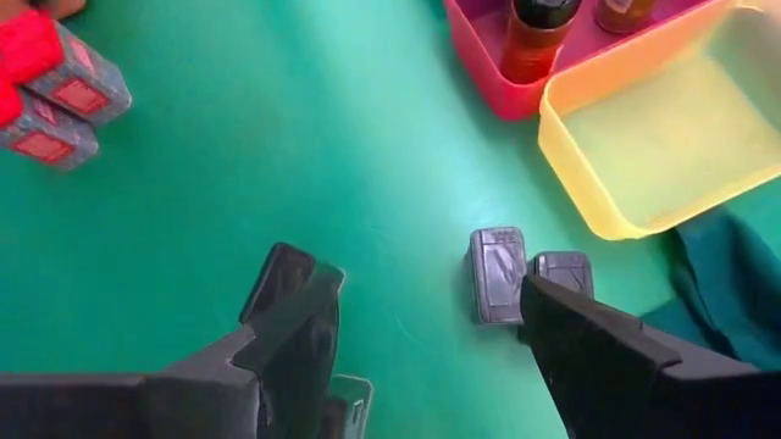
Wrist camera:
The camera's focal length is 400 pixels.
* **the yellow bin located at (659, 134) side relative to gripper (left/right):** Right
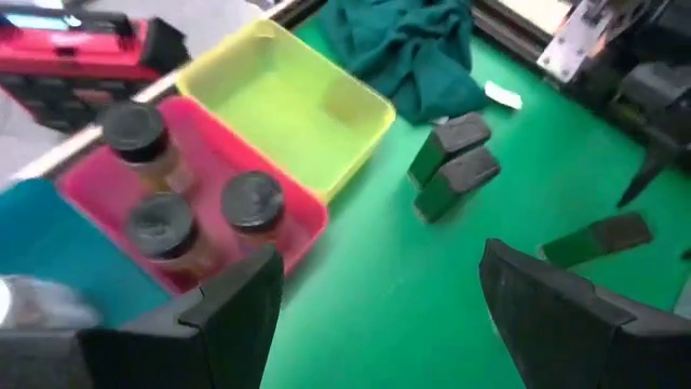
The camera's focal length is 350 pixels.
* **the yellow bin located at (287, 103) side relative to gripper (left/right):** Left
